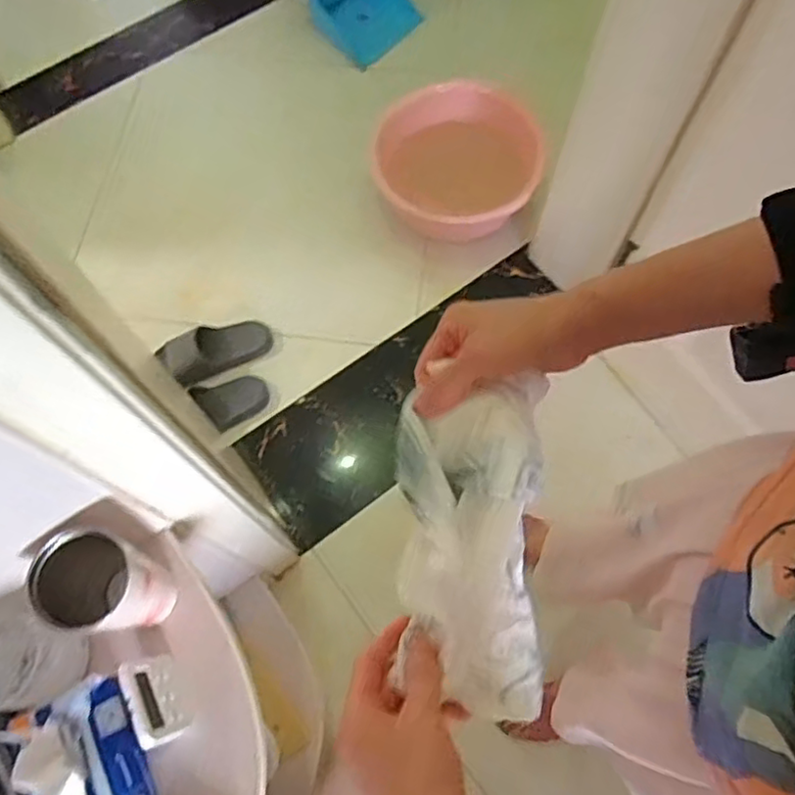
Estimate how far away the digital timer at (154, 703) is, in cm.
61.5
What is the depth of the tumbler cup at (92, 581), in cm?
60.9
